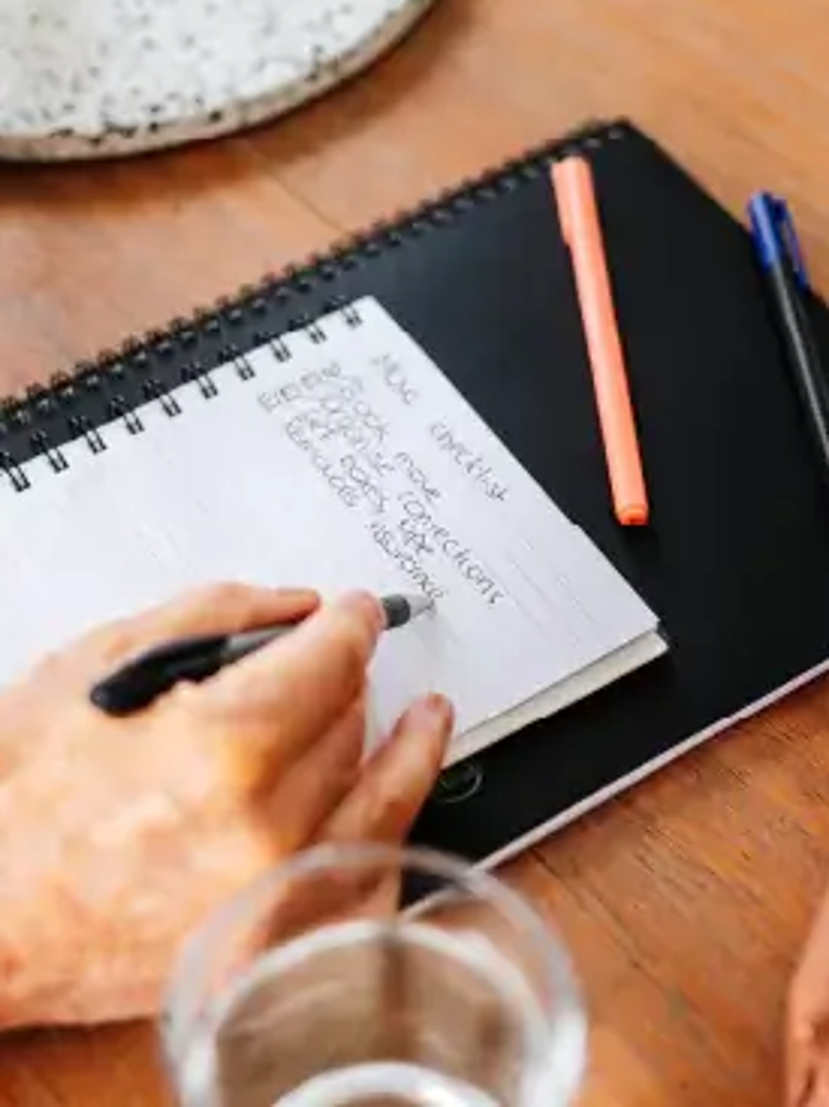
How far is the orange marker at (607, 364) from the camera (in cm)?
85.4
